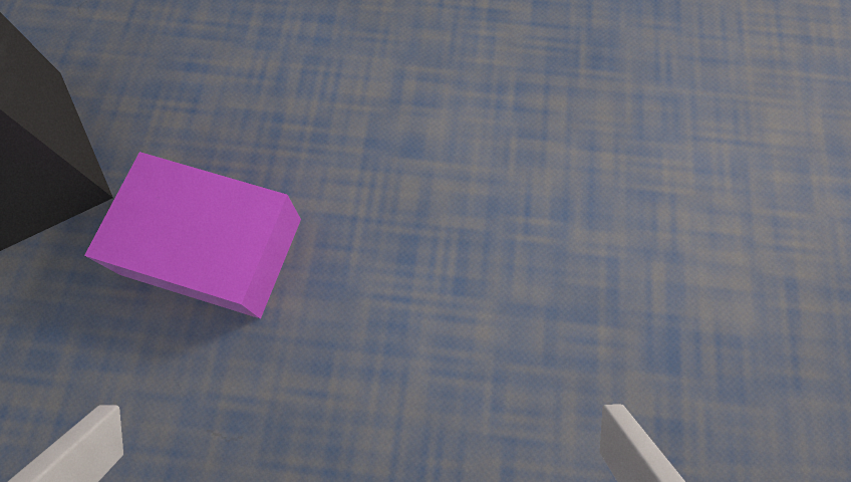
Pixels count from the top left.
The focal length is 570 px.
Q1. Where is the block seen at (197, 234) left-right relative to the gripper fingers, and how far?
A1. Left: 5.9 centimeters

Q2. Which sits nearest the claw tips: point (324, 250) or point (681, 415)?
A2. Point (324, 250)

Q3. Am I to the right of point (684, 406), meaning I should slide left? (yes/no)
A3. No

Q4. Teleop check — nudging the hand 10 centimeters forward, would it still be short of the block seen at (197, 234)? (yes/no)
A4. No

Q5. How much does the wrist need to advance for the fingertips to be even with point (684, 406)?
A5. 5.9 centimeters

